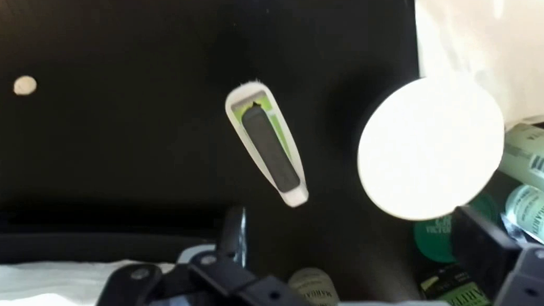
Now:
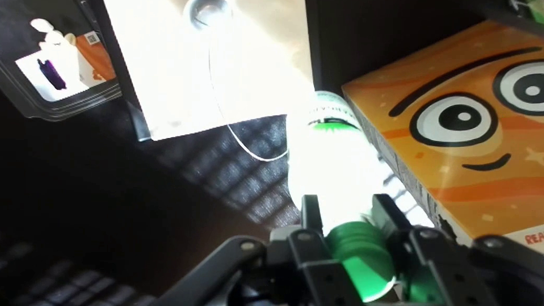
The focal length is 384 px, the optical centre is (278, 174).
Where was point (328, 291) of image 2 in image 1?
on the gripper
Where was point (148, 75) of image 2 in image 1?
out of view
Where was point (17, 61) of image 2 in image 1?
out of view
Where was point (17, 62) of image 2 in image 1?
out of view
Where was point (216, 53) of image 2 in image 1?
out of view
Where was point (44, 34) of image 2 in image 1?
out of view
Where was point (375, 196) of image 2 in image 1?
moved
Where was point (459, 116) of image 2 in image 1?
out of view
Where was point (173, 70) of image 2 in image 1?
out of view
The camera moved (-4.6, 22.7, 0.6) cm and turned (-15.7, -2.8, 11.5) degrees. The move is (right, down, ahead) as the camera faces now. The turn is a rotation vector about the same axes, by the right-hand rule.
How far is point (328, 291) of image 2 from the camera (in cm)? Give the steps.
Match in image 1: it moves with the camera, so can't triangulate
Depth ≈ 9.2 cm
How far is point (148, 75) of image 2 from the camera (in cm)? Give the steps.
Match in image 1: out of view, so can't triangulate
Depth ≈ 34.8 cm
